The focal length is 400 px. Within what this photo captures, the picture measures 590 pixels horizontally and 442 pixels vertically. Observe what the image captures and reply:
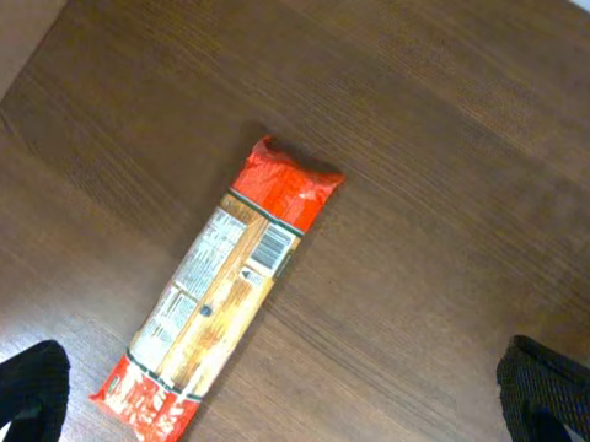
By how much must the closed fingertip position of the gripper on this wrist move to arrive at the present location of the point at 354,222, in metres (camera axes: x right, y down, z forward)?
(0.058, -0.032, 0.291)

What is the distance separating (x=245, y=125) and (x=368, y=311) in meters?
0.22

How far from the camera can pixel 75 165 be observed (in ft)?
1.37

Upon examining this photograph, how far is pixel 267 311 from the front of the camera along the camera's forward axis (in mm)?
388

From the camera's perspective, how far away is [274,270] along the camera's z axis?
1.202 ft

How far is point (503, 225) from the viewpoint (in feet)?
1.23

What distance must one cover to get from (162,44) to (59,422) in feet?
1.35

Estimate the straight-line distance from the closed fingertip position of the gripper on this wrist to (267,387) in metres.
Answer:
0.32

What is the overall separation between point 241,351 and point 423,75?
32.4 centimetres

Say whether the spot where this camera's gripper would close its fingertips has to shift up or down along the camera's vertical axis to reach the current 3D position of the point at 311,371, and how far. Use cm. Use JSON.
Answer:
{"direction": "down", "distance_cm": 11.0}

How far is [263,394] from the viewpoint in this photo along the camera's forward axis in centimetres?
38.2

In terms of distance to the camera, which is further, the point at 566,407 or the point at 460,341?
the point at 460,341

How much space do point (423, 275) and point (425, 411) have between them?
0.415ft

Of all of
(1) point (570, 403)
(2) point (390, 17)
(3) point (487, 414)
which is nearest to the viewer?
(1) point (570, 403)

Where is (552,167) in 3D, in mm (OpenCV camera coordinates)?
(245, -51, 374)

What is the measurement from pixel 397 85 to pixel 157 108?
9.63 inches

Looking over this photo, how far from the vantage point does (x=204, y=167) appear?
0.40 m

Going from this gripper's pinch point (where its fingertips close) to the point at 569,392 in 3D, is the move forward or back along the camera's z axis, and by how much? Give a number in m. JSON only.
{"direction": "back", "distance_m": 0.024}

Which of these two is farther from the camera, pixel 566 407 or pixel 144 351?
pixel 144 351

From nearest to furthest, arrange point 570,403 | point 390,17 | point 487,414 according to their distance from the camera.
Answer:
1. point 570,403
2. point 487,414
3. point 390,17

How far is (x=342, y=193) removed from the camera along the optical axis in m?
0.39

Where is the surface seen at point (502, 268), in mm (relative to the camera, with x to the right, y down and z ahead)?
(195, 45, 371)

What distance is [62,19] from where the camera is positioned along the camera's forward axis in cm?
43.1

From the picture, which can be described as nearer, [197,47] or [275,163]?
[275,163]

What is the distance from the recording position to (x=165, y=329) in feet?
1.19

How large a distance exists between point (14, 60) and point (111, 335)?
0.31 meters

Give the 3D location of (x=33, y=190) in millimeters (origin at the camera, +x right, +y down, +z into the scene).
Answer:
(-274, -32, 419)
